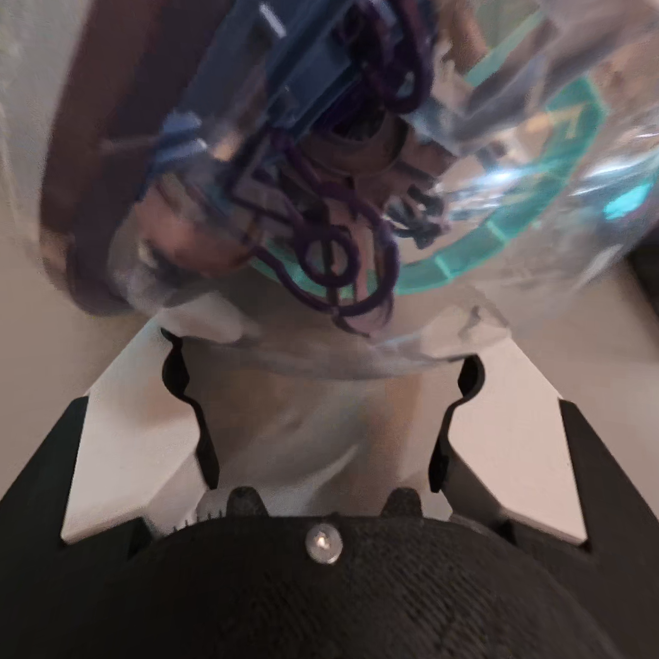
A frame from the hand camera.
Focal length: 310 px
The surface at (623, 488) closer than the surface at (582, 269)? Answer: yes
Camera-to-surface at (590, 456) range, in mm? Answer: It's 69 mm away.
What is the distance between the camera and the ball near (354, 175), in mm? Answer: It's 49 mm away.
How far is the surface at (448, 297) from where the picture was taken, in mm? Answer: Approximately 64 mm.
